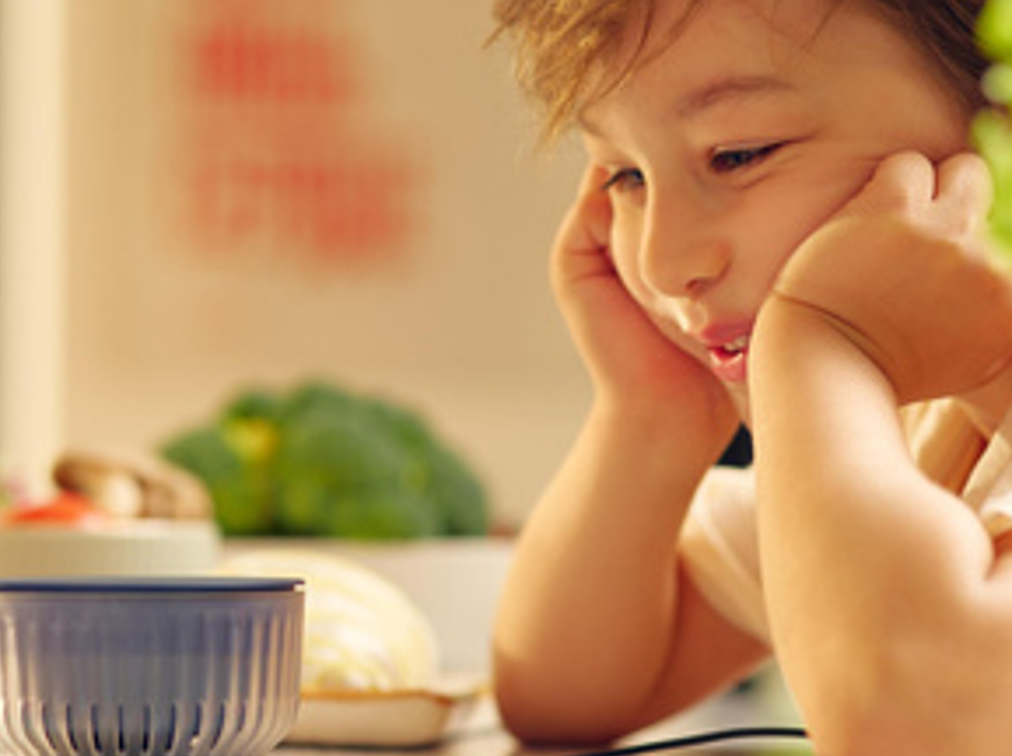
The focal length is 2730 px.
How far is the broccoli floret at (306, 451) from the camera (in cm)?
147.3
